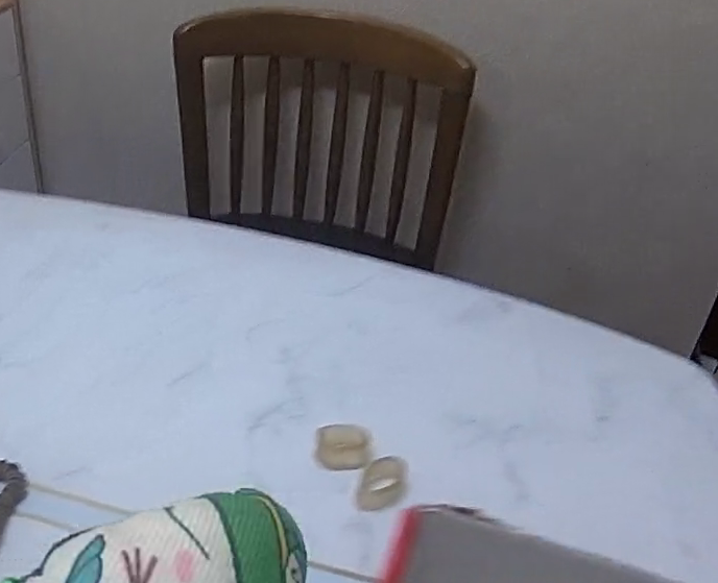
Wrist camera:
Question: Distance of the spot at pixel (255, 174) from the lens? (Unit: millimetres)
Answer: About 1312 mm

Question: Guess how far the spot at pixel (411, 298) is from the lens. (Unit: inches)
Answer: About 24.0 in

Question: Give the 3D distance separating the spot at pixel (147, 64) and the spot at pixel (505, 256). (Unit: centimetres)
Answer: About 70.6 cm

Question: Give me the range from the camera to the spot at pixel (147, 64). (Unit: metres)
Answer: About 1.287 m

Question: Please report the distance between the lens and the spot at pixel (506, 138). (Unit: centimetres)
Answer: About 127.6 cm

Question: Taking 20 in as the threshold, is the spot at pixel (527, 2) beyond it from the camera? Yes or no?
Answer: Yes

